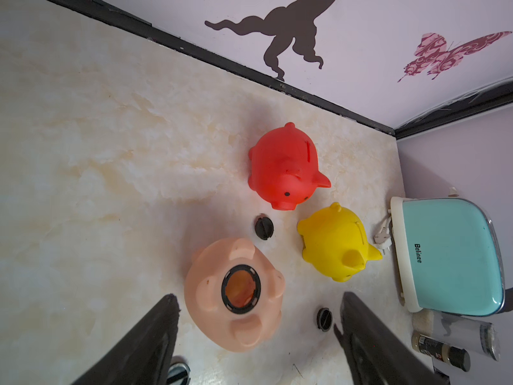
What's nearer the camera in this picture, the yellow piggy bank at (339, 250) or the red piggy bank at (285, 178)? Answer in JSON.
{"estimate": "red piggy bank"}
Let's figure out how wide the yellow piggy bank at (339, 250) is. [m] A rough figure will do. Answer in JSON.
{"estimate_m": 0.11}
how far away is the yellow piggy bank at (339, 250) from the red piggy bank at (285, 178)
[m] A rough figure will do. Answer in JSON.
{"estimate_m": 0.15}
